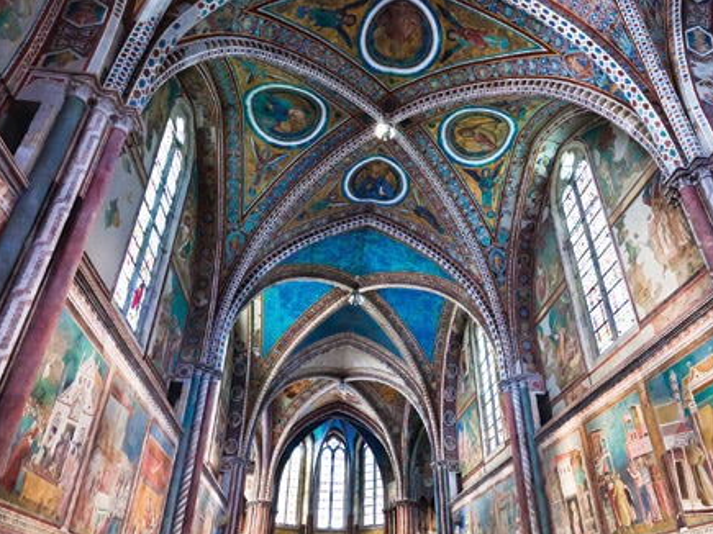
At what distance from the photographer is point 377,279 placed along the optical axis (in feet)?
60.9

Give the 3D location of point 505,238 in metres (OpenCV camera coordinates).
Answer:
(4.35, -0.80, 15.08)

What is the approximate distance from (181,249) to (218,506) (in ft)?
30.5

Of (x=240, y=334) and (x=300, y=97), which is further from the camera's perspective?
(x=240, y=334)

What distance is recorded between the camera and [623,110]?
9.63 metres

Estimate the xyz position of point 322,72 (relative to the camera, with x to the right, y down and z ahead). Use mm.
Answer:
(-727, -4368, 12460)

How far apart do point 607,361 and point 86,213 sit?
9709mm

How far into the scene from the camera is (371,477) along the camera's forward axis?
32.3 metres

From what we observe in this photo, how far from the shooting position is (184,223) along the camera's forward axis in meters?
12.8

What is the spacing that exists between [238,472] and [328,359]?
7.26 metres

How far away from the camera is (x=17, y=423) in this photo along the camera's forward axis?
17.3 feet

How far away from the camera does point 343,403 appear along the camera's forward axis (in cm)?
3115

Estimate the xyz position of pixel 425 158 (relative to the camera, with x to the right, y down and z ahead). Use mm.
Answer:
(1922, -2930, 14527)

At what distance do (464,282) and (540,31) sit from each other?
714cm

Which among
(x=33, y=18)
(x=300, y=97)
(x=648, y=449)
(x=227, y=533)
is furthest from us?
(x=227, y=533)

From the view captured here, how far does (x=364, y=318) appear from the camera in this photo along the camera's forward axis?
873 inches

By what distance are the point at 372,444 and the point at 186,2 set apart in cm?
2797

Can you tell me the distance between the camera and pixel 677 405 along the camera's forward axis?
8.18m

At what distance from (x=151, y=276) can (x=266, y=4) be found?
19.3 feet

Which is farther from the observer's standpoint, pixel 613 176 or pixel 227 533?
pixel 227 533

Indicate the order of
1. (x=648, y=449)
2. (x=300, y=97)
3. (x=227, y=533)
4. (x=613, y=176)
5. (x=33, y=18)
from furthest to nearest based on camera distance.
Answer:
(x=227, y=533) > (x=300, y=97) > (x=613, y=176) > (x=648, y=449) > (x=33, y=18)

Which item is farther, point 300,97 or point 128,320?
point 300,97

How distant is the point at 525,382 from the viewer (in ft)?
44.7
